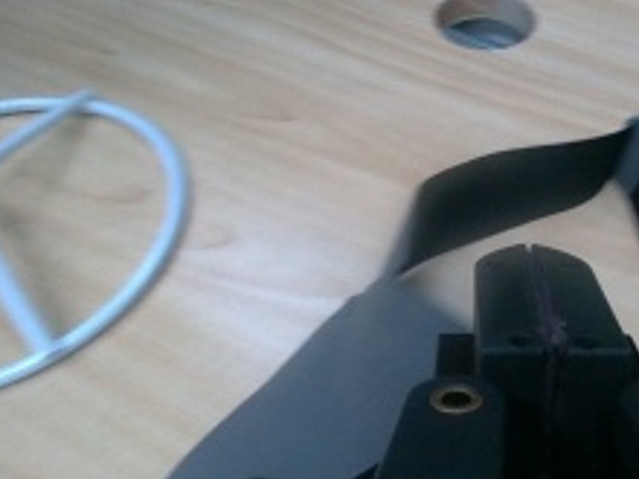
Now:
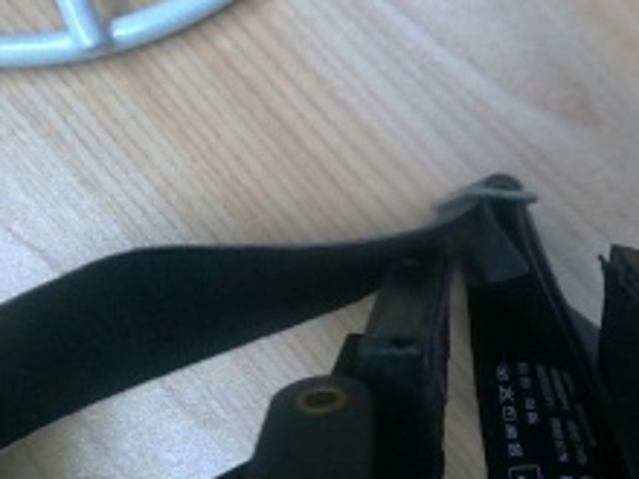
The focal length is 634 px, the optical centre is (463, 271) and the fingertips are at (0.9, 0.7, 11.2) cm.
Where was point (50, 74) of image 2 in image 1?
[24, 382]
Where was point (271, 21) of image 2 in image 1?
[156, 306]
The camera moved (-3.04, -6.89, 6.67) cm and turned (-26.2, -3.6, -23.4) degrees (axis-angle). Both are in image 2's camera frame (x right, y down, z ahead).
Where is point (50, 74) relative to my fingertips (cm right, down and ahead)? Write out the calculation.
Same point in image 1: (24, 382)
Lens distortion: small
Corrected for the turn = (24, 382) rotated by (26.2, 3.6, 23.4) degrees = (97, -94)
Shift in y = -94 − 74 = -168 px
Pixels from centre = -94 − 271 = -365 px
Depth = (focal length × move down − pixels from centre × move ahead) / shift = (634 × (-6.89) − (-365) × 6.67) / (-168) = (-4368.26 − (-2434.55)) / (-168) = -1933.71 / (-168) = 11.5 cm
Right of the camera = (x − centre x) × depth / focal length = (50 − 463) × 11.5 / 634 = -7.5 cm
Down from the camera = (y − centre y) × depth / focal length = (74 − 271) × 11.5 / 634 = -3.6 cm
From the fingertips = (right, down, depth) − fingertips = (-7.5, -3.6, 11.5) − (0.9, 0.7, 11.2) = (-8.4, -4.3, 0.3) cm
Would the fingertips close on that exact spot? no
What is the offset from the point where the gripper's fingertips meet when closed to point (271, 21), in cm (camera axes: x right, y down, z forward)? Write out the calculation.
Same point in image 1: (156, 306)
Lens distortion: small
Corrected for the turn = (156, 306) rotated by (26.2, 3.6, 23.4) degrees = (242, -123)
Shift in y = -123 − 21 = -144 px
Pixels from centre = -123 − 271 = -394 px
Depth = (focal length × move down − pixels from centre × move ahead) / shift = (634 × (-6.89) − (-394) × 6.67) / (-144) = (-4368.26 − (-2627.98)) / (-144) = -1740.28 / (-144) = 12.1 cm
Right of the camera = (x − centre x) × depth / focal length = (271 − 463) × 12.1 / 634 = -3.7 cm
Down from the camera = (y − centre y) × depth / focal length = (21 − 271) × 12.1 / 634 = -4.8 cm
From the fingertips = (right, down, depth) − fingertips = (-3.7, -4.8, 12.1) − (0.9, 0.7, 11.2) = (-4.6, -5.5, 0.9) cm
Would the fingertips close on that exact spot? no
